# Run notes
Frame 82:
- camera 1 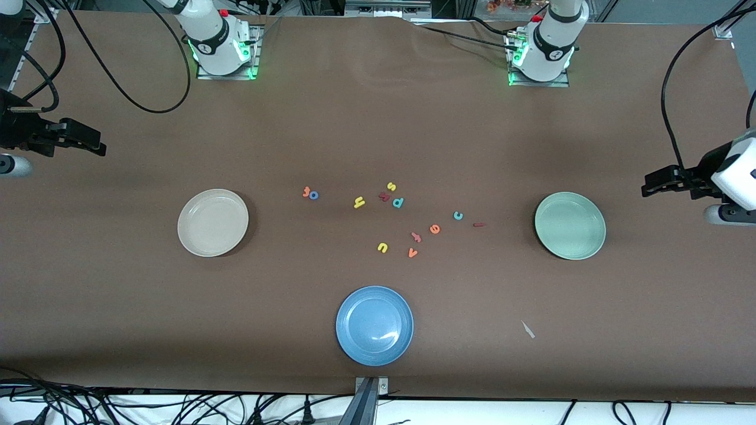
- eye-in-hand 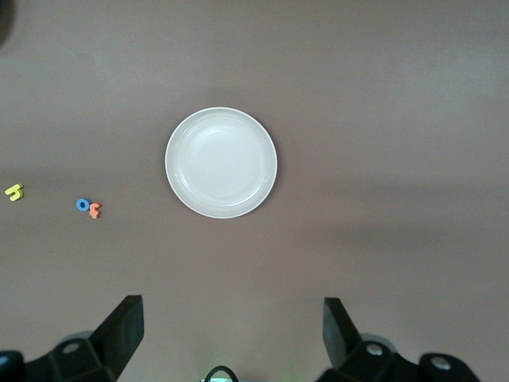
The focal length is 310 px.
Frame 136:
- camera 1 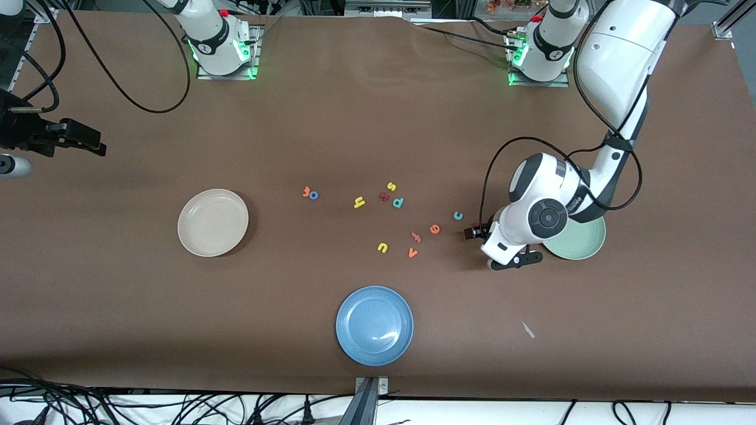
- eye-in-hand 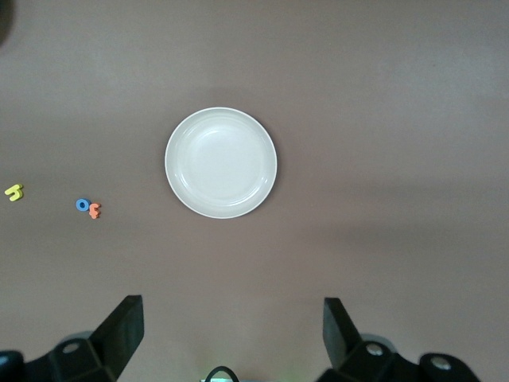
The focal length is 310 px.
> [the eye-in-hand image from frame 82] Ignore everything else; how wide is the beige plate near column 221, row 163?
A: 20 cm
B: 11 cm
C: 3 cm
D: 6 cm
A
